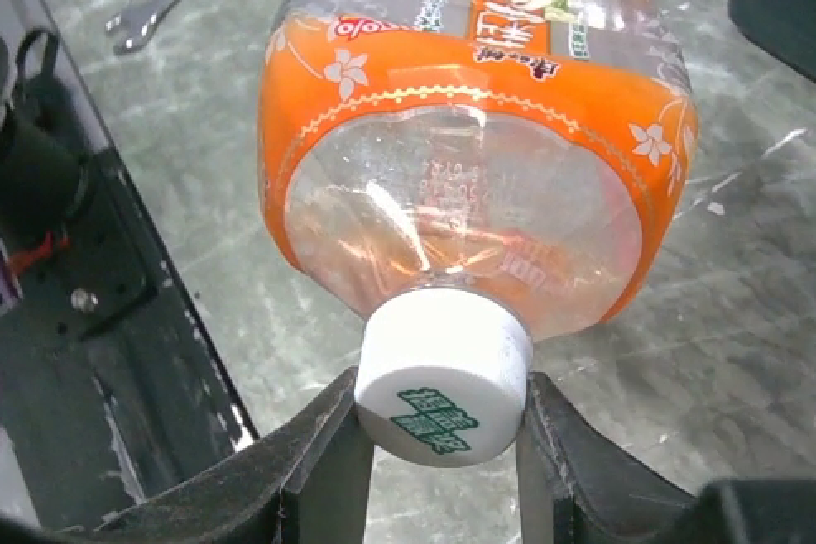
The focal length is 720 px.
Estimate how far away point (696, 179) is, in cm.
36.6
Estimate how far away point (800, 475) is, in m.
0.308
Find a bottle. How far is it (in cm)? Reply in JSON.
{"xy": [480, 119], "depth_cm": 13.8}
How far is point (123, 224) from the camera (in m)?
0.422
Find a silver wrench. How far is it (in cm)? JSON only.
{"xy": [134, 23], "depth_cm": 48.5}
